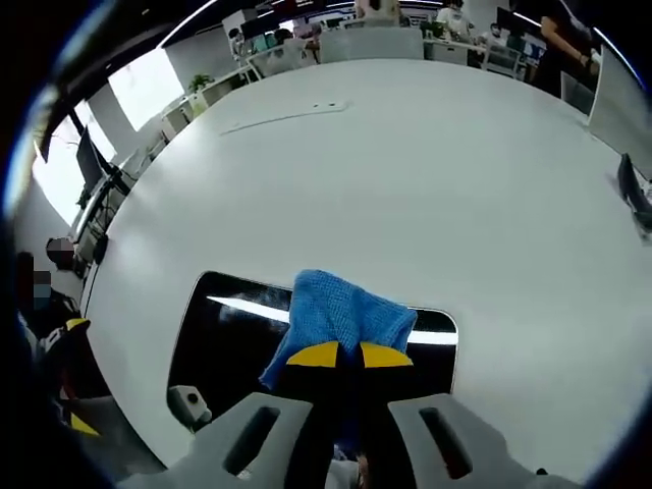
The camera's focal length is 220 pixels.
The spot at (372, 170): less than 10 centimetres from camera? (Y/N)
N
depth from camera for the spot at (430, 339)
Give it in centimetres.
12.0
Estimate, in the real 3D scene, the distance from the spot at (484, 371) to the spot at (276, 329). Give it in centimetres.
15.3
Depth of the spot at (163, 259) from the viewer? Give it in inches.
8.8
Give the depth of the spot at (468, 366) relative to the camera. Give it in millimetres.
109
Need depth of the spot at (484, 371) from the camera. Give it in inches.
4.1
